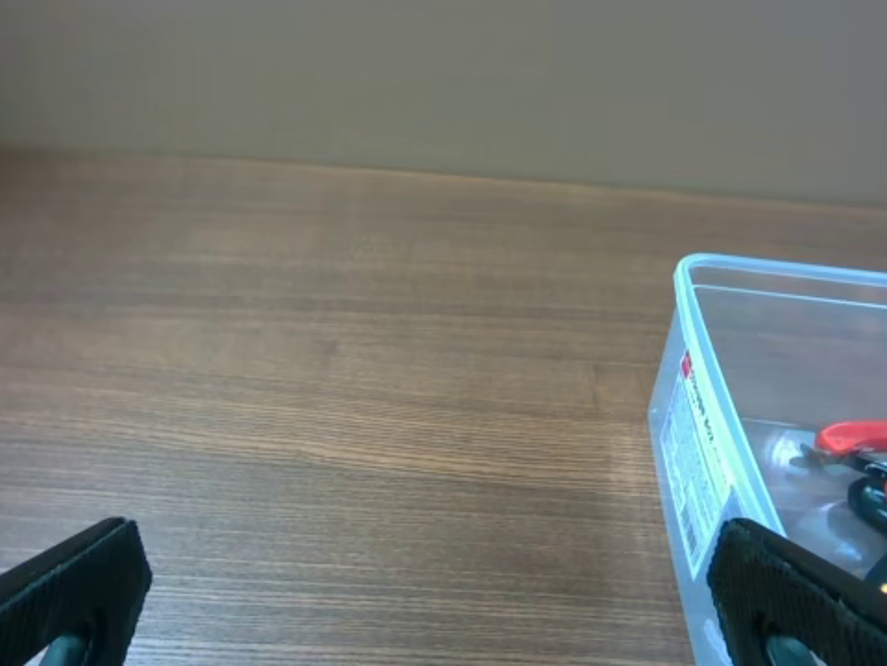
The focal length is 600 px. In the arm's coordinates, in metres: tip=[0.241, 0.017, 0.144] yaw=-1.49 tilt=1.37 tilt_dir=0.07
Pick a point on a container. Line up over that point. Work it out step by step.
Container: at (808, 345)
Going straight down, the gripper lands: below the picture
Error right in the picture ≈ 0.197 m
Error up in the picture ≈ 0.186 m
Picture right, in the arm's axes = (cos(yaw), sin(yaw)) = (cos(-1.49), sin(-1.49)) = (0.081, -0.997)
Picture up, in the arm's axes = (-sin(yaw), cos(yaw)) = (0.997, 0.081)
Move = error right · picture right + error up · picture up = 0.197 · (0.081, -0.997) + 0.186 · (0.997, 0.081) = (0.201, -0.181) m
Target = tip + move = (0.241, 0.017) + (0.201, -0.181) = (0.442, -0.164) m
Distance to move = √(0.201² + (-0.181)²) = 0.270 m
Lined up before moving (within 0.02 m)? 0.270 ≥ 0.02, so no
